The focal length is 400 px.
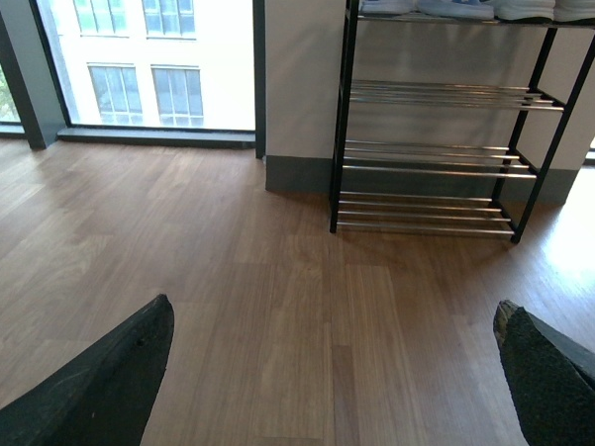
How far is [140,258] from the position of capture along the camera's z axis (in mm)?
955

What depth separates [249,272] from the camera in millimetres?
918

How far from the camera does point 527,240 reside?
42.11 inches

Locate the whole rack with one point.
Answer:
(440,161)

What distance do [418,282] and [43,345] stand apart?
77.7 centimetres

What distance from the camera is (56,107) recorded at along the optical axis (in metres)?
1.657

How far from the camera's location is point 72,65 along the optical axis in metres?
1.636

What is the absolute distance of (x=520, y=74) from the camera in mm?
1081

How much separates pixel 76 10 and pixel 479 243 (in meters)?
1.691

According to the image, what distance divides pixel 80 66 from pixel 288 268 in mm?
1365

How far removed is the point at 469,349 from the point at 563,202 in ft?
2.687

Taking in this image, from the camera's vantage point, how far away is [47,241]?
3.319 feet

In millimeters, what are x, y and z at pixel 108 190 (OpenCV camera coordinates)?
(-616, -106, 1276)

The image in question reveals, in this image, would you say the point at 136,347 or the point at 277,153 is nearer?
the point at 136,347

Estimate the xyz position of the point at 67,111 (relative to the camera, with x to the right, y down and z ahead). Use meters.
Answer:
(-1.002, -0.488, 1.703)

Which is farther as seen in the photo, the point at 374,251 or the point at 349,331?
the point at 374,251

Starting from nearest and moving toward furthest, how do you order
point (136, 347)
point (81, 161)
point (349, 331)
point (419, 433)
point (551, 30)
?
point (136, 347) < point (419, 433) < point (349, 331) < point (551, 30) < point (81, 161)

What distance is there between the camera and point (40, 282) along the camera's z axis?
2.858 feet
